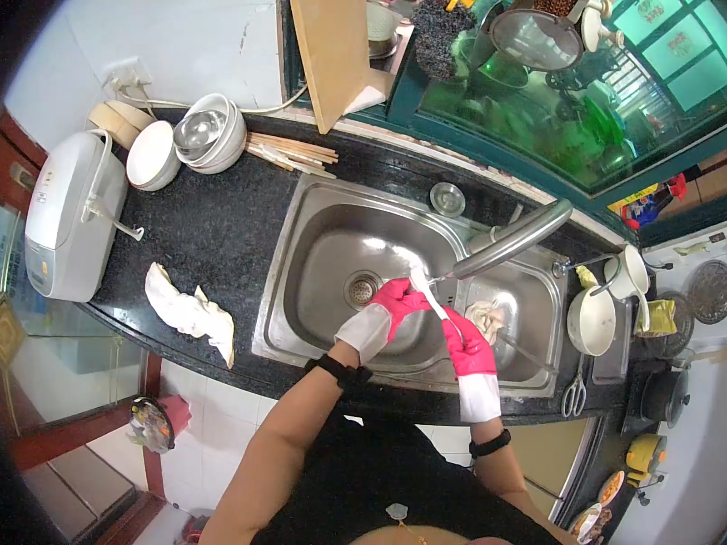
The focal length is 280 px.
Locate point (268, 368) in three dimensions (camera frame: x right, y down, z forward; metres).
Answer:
(-0.183, 0.180, 0.485)

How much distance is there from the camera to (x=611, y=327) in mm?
541

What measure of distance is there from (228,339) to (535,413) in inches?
28.38

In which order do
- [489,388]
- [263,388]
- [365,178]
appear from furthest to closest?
1. [365,178]
2. [263,388]
3. [489,388]

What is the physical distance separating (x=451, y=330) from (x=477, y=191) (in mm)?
339

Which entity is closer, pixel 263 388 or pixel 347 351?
pixel 347 351

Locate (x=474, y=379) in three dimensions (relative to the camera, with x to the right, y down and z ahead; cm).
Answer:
(16.4, 16.4, 37.5)

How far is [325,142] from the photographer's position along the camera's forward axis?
21.74 inches

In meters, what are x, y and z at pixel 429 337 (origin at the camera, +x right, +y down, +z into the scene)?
(0.165, 0.164, 0.673)

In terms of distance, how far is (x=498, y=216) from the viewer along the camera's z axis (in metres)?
0.605

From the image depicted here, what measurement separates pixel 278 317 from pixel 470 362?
353 mm

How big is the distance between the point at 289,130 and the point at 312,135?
52mm

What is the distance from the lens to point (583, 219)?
57.4cm

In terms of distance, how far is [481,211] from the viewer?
0.605 m

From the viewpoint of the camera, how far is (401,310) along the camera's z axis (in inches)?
17.10

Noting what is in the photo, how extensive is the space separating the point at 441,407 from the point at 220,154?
671mm

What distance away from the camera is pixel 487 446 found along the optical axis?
1.136ft

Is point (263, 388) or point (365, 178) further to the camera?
point (365, 178)

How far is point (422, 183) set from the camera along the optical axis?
590 millimetres

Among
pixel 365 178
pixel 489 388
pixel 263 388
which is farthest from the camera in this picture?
pixel 365 178

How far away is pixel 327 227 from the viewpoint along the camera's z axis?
680 mm

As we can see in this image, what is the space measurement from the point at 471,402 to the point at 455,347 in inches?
3.72
